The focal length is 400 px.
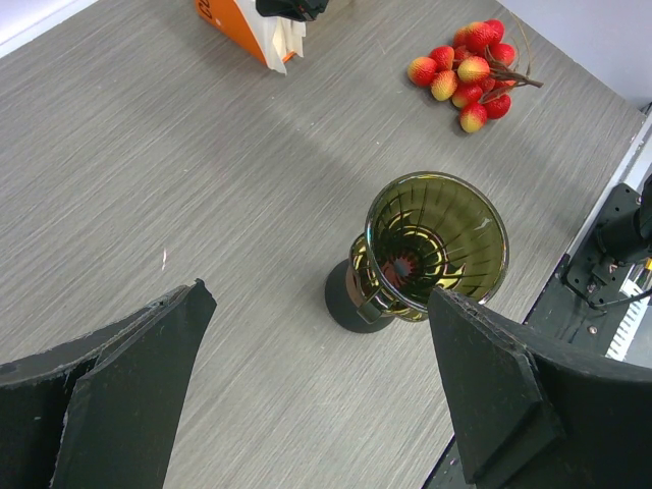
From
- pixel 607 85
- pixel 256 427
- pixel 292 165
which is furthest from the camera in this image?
pixel 607 85

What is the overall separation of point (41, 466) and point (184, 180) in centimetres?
44.5

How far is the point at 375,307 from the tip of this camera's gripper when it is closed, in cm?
12.4

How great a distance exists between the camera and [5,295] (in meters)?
0.406

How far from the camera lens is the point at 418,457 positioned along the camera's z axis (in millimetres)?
427

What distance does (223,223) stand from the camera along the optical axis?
46.9 centimetres

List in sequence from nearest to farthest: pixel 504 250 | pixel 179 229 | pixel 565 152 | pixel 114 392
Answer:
pixel 114 392 → pixel 504 250 → pixel 179 229 → pixel 565 152

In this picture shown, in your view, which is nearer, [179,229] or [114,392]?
[114,392]

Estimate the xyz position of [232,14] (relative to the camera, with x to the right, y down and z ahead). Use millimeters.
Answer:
(-117, -289, 493)

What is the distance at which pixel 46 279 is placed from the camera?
41.7 centimetres

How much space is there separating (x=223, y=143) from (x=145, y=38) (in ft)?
0.618

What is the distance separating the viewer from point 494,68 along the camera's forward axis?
54.0cm

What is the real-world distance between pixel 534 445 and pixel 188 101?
1.751 ft

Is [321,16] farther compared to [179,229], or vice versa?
[321,16]

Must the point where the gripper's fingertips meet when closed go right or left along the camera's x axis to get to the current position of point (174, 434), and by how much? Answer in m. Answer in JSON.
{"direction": "left", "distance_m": 0.043}

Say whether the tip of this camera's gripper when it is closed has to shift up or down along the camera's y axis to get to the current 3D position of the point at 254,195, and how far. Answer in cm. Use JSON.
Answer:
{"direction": "up", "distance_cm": 8.1}

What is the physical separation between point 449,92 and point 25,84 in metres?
0.540

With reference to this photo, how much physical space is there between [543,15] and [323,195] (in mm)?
517

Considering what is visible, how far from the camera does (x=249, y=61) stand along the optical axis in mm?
544

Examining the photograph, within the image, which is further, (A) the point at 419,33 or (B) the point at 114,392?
(A) the point at 419,33

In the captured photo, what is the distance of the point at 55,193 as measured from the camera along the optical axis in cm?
44.6

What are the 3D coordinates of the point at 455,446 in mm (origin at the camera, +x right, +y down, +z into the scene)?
(142, 221, 438)

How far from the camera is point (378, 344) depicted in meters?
0.457

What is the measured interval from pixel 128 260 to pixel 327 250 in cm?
22.3

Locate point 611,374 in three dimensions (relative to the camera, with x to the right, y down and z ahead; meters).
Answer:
(0.048, 0.021, 0.066)

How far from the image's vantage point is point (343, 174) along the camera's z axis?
0.516m

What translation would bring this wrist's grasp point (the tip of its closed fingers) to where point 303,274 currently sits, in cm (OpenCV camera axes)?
(-2.4, 1.4, 31.8)
